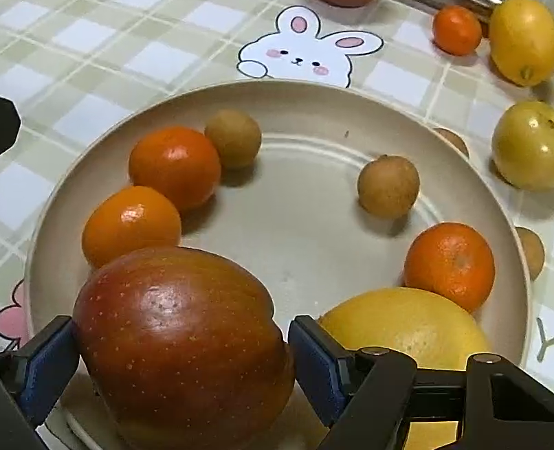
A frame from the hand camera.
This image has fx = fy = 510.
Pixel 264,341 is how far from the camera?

~4.8 in

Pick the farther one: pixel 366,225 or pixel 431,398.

pixel 366,225

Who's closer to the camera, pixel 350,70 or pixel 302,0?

pixel 350,70

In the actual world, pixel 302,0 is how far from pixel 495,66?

~5.9 in

